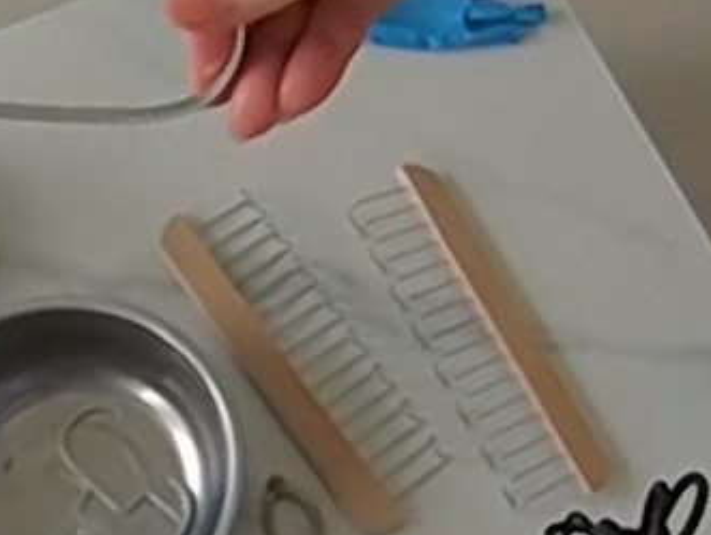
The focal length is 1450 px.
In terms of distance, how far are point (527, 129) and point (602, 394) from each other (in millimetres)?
207

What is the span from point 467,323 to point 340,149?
0.157 metres

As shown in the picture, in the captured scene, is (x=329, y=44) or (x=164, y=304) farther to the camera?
(x=164, y=304)

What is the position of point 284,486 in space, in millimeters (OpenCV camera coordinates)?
(-47, 148, 1006)

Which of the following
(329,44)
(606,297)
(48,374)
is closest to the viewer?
(329,44)

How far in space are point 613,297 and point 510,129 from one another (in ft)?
0.485

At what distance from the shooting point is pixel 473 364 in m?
1.035

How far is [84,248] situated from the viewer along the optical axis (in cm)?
106.3

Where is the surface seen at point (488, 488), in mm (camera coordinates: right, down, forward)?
(92, 153, 1012)

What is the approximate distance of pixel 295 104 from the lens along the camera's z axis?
0.368m

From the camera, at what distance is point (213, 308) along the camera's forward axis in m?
1.039

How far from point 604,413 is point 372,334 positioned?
175mm

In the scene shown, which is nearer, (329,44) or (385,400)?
(329,44)

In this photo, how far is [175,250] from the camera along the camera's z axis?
1046 mm

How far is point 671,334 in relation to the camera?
105.1 centimetres

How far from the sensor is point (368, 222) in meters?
1.055

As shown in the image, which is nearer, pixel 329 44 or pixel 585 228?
pixel 329 44

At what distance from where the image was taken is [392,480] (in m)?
1.005

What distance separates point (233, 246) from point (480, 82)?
22.4 centimetres

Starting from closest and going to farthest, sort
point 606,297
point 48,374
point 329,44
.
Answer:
point 329,44, point 48,374, point 606,297

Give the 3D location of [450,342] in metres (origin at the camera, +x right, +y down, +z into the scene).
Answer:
(0.068, 0.054, 1.042)

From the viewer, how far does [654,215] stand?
42.20 inches

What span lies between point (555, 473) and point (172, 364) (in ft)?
0.892
